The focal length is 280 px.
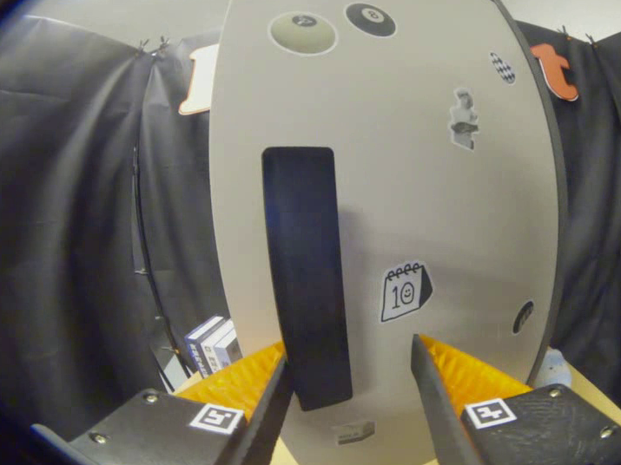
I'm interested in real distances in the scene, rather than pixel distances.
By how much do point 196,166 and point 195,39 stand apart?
63.1cm

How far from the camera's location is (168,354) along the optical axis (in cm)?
92.0

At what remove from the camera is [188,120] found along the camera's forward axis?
0.834 metres

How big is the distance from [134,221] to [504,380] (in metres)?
1.088

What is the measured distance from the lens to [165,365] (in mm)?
882

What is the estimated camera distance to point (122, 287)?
85.3 cm

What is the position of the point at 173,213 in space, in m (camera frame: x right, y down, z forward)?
(-0.463, -0.069, 0.876)

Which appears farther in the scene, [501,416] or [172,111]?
[172,111]

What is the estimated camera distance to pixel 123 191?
0.858 meters

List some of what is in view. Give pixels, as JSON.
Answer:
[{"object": "white cabinet door", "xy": [402, 193]}]

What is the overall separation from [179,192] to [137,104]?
0.481 meters

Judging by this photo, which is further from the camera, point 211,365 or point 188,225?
point 188,225

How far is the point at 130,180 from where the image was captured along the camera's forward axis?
0.876m

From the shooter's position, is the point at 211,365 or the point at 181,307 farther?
the point at 181,307

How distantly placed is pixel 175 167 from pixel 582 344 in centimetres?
192.1

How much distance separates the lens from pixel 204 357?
0.536 m

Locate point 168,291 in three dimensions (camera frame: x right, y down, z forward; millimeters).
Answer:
(-509, 233, 905)

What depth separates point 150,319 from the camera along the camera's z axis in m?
0.915
